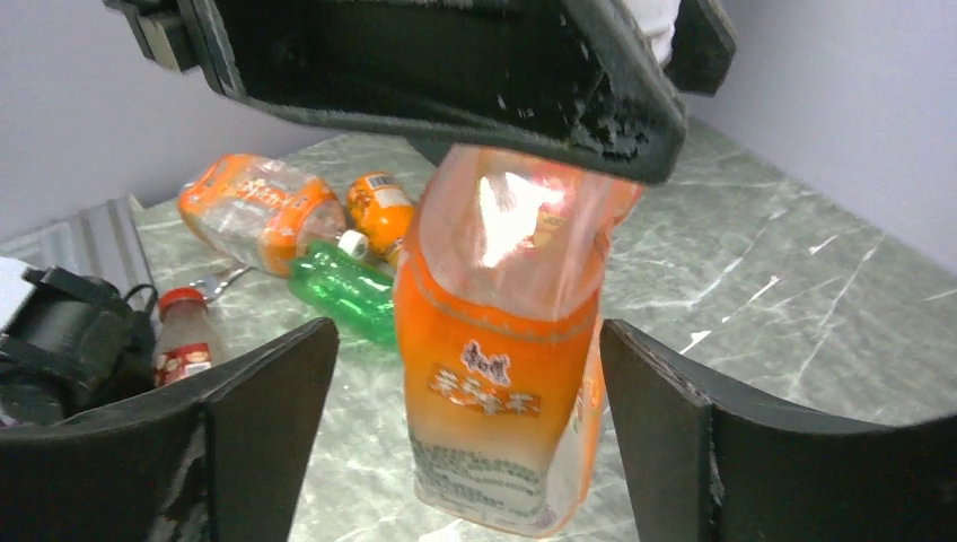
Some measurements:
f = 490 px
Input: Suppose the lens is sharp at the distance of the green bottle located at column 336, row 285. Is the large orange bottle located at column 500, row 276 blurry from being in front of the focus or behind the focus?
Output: in front of the focus
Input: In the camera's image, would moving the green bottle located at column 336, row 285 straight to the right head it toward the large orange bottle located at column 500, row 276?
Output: yes
